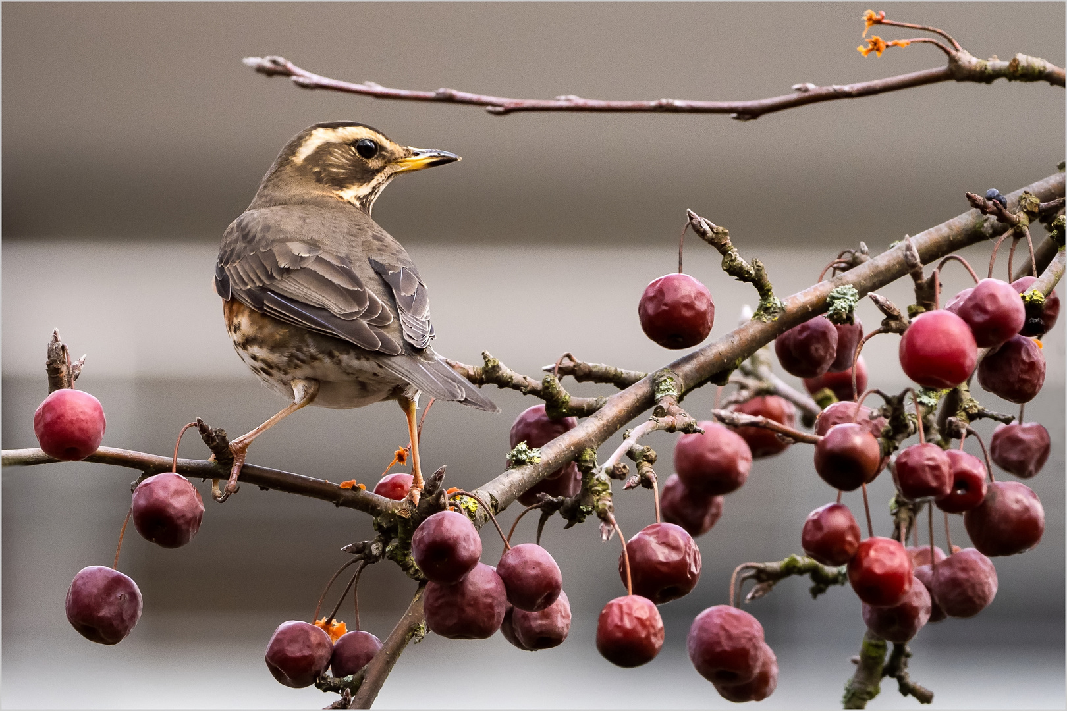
**From where this photo was taken, how far away is the dark purple crabapple at x=726, y=645? Use a full sentence.**
The dark purple crabapple at x=726, y=645 appears at a camera distance of 21.7 inches.

**Depth of the shriveled crabapple at x=712, y=459 from the viewer? Use a full sentence.**
The shriveled crabapple at x=712, y=459 has a depth from the camera of 24.2 inches.

**what depth is the point at x=114, y=596 at
Use a full sentence.**
The camera's distance to the point at x=114, y=596 comes out to 21.9 inches.

**distance from camera to the point at x=1019, y=438? Use a full sentence.**
From the lens, the point at x=1019, y=438 is about 23.5 inches away.

**what is distance of the point at x=304, y=262 to the camera
Use a full sentence.**
Along the camera's viewing axis, the point at x=304, y=262 is 28.6 inches out.

**How far does the point at x=838, y=524 lie from the point of view of this shot? Use a full sentence.**
Looking through the camera, the point at x=838, y=524 is about 21.7 inches away.

